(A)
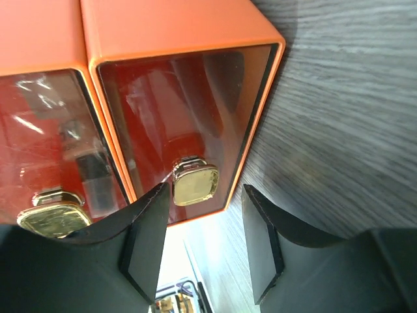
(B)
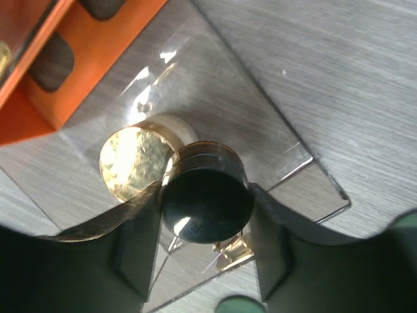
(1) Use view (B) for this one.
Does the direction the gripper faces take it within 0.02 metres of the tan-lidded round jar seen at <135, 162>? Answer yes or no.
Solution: No.
